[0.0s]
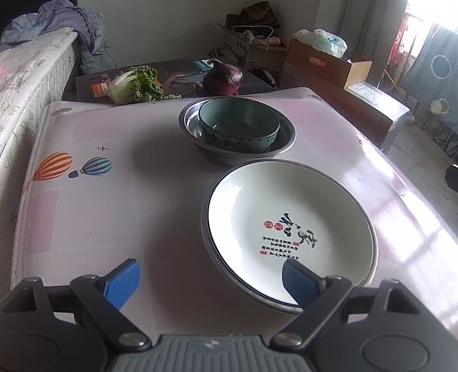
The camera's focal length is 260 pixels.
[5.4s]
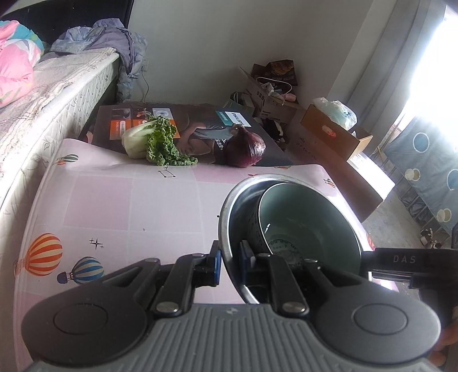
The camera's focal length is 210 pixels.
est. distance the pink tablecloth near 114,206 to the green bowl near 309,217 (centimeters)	25.7
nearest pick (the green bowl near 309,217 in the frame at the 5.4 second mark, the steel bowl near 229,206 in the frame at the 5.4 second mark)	steel bowl
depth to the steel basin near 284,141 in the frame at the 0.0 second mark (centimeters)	36.6
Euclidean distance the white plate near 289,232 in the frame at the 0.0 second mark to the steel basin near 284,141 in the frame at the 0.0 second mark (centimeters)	14.1
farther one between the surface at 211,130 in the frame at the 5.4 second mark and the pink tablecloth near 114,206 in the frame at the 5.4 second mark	surface at 211,130 in the frame at the 5.4 second mark
